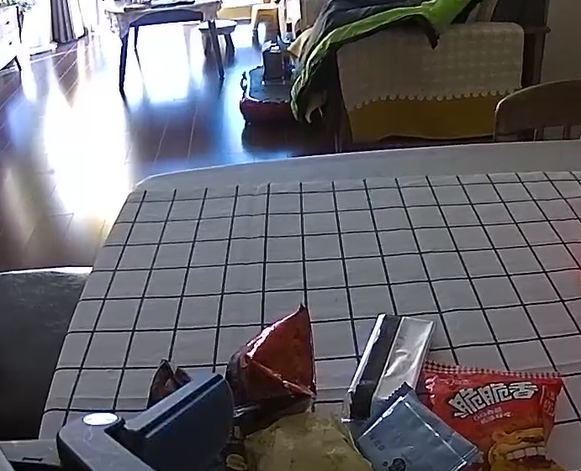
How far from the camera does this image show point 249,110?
9.124 feet

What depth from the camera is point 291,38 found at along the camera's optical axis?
305.4 centimetres

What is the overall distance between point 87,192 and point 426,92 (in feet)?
4.662

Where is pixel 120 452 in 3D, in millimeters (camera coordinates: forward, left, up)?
(88, 27, -32)

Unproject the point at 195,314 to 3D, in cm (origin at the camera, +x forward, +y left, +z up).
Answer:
(53.6, 8.3, -6.7)

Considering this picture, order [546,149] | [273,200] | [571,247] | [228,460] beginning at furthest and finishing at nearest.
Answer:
1. [546,149]
2. [273,200]
3. [571,247]
4. [228,460]

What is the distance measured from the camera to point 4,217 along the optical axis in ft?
7.866

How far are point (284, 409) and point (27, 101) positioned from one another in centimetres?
376.1

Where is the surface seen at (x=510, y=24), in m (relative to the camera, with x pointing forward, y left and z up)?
(2.039, -0.754, 0.754)

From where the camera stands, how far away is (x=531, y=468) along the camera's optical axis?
33.5 centimetres

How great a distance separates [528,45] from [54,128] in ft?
7.824

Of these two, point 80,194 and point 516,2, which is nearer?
point 516,2

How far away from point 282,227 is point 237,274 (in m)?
0.089

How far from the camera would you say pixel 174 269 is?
23.38 inches

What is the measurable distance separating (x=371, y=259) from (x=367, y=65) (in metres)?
1.551

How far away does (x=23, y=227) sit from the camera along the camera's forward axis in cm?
230.9

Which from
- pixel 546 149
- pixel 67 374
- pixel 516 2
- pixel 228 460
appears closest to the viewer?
pixel 228 460

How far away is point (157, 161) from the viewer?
270.4cm

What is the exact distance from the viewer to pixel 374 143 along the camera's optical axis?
7.251 ft

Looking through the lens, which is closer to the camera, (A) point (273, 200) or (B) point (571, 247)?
(B) point (571, 247)

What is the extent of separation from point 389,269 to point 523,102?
1.688ft

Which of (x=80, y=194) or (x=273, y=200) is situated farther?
(x=80, y=194)

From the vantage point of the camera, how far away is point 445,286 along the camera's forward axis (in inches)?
21.45
